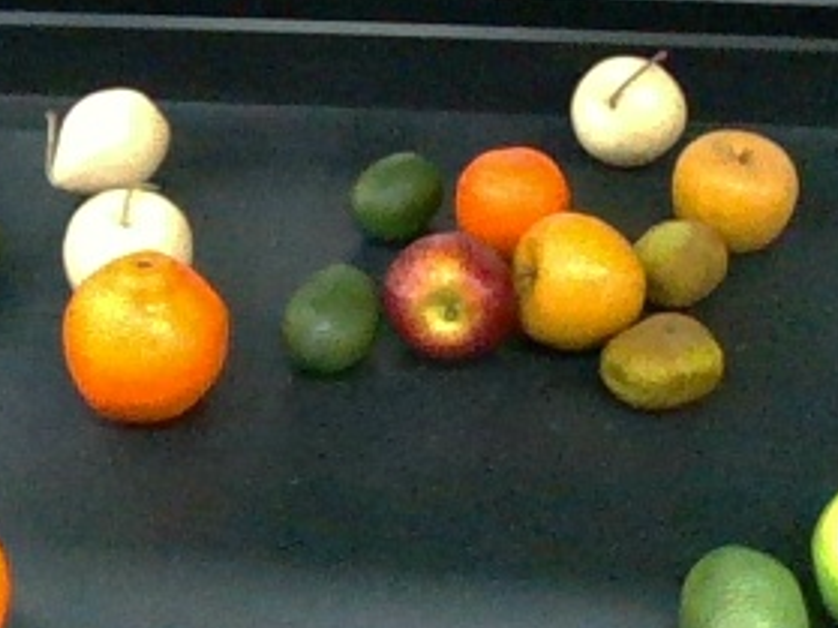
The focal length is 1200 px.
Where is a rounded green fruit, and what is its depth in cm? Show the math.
Pixel: (328, 326)
Edge pixels: (330, 268), (330, 374)
Span in pixels = 374 - 268 = 106 px
Real span ≈ 6.8 cm
Depth = focal length * real span / span in pixels = 1200 * 6.8 / 106 = 77.0 cm
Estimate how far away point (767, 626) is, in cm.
53.0
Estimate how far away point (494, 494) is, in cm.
65.9
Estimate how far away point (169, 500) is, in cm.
65.8
